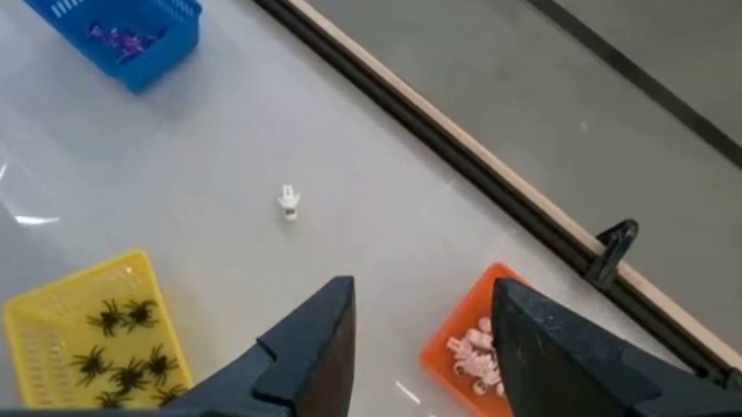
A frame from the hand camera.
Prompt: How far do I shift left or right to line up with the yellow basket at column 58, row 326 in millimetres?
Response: 291 mm to the left

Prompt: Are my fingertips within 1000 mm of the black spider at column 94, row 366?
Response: yes

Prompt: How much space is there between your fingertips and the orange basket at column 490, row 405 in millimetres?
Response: 380 mm

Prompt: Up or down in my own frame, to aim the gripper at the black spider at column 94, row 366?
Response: down

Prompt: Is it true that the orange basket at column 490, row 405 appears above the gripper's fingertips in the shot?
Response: no

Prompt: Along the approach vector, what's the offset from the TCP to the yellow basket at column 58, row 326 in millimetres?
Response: 275 mm

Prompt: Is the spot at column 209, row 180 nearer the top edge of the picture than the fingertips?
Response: yes

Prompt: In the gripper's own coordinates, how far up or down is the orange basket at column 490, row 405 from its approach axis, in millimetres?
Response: 256 mm down

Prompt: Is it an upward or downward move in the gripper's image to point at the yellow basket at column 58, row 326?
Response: down

